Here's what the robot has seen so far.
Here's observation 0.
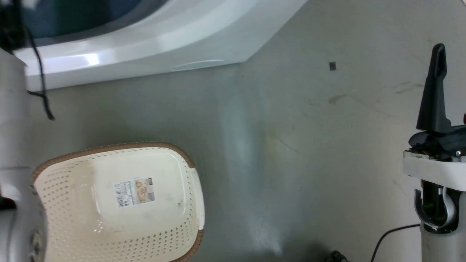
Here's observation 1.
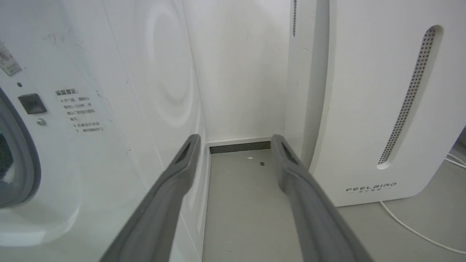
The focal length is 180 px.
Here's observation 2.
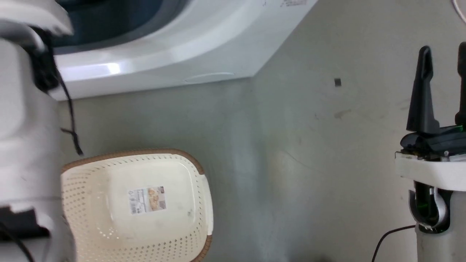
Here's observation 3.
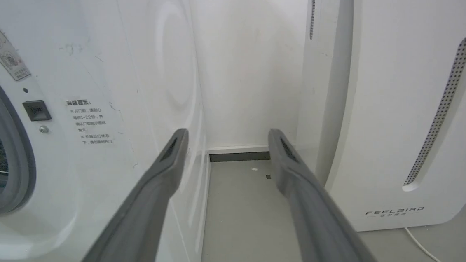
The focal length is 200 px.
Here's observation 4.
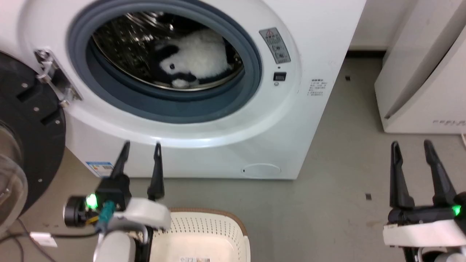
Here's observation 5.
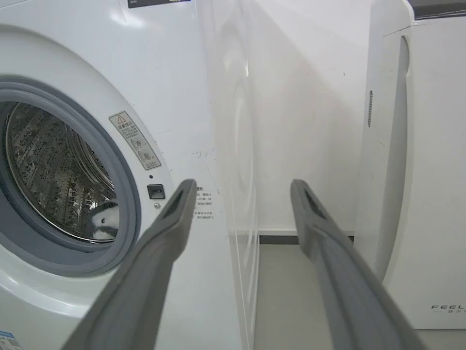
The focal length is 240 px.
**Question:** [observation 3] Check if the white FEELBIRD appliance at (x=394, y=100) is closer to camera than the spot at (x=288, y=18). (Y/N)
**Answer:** Y.

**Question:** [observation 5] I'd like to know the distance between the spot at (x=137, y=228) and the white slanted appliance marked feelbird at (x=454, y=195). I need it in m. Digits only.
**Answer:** 0.55

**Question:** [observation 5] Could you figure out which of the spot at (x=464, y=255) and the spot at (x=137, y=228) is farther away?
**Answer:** spot at (x=464, y=255)

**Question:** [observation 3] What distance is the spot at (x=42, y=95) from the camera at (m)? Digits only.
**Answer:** 0.19

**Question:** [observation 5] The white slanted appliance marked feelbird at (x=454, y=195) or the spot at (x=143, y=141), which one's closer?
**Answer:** spot at (x=143, y=141)

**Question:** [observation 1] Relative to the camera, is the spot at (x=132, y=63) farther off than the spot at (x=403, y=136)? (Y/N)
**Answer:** N.

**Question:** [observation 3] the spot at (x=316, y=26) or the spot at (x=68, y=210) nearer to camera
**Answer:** spot at (x=68, y=210)

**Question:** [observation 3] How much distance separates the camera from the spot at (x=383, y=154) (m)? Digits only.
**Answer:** 0.41

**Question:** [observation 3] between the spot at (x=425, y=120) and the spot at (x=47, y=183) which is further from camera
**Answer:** spot at (x=425, y=120)

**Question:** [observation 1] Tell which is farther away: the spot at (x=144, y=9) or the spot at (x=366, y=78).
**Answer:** spot at (x=366, y=78)

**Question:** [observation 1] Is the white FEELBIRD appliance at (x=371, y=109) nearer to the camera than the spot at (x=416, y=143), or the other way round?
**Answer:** white FEELBIRD appliance at (x=371, y=109)

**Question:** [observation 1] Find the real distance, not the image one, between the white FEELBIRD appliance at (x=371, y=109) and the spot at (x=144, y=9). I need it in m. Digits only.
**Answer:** 0.45

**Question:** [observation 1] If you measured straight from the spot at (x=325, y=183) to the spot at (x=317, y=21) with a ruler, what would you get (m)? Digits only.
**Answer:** 0.39

